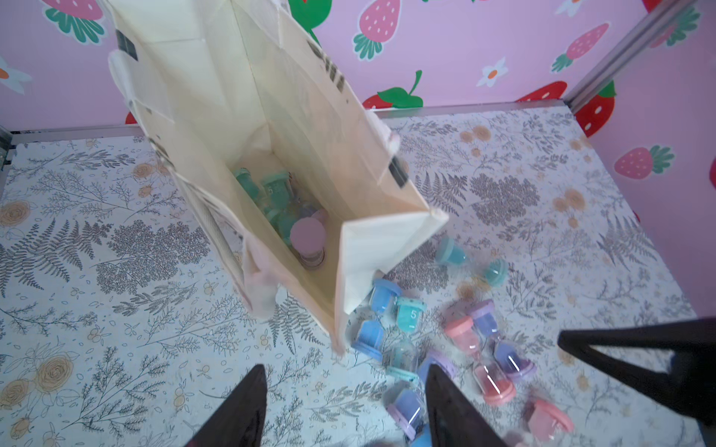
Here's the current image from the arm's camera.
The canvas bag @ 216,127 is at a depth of 30.0 cm.
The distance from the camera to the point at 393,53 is 43.2 cm.
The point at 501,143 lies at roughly 51.7 cm from the camera.
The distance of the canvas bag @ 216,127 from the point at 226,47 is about 8.5 cm.
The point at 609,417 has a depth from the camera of 35.8 cm.
